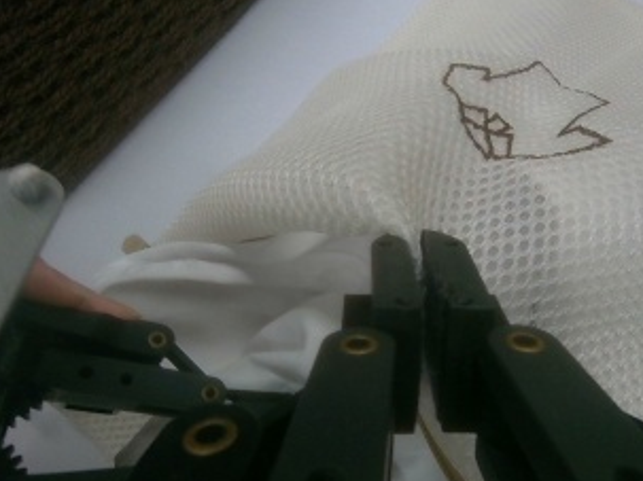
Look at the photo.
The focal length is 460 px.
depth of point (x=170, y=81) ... 0.309 m
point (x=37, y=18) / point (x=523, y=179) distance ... 0.239 m
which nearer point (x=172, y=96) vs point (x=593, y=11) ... Point (x=593, y=11)
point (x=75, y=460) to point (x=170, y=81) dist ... 0.221 m
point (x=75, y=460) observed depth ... 0.217 m
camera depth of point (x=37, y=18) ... 0.236 m
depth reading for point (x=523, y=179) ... 0.141 m
